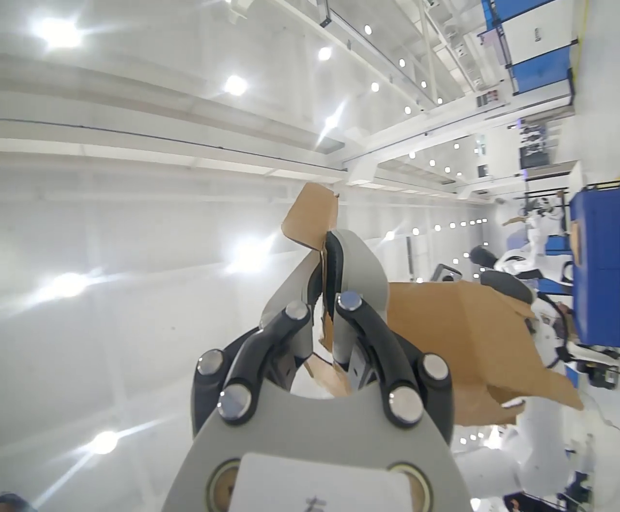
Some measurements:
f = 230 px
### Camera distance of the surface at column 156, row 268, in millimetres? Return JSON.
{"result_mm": 2896}

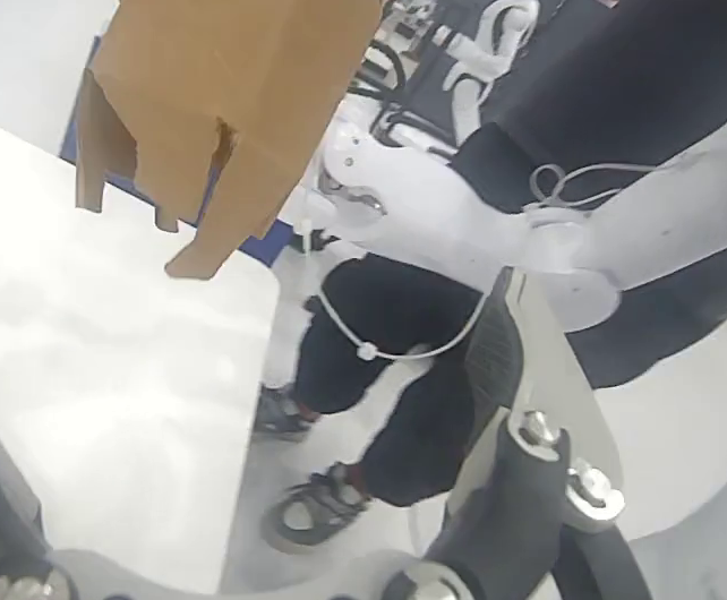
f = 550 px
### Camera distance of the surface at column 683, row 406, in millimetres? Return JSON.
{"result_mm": 3410}

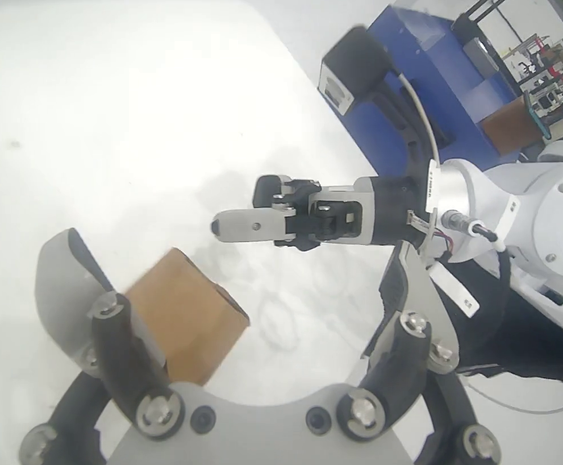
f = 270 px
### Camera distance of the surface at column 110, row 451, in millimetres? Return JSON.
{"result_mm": 195}

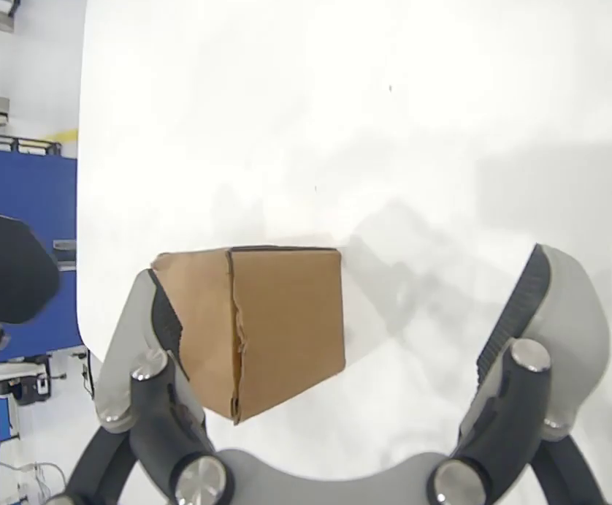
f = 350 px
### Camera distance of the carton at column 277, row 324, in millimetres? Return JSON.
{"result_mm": 177}

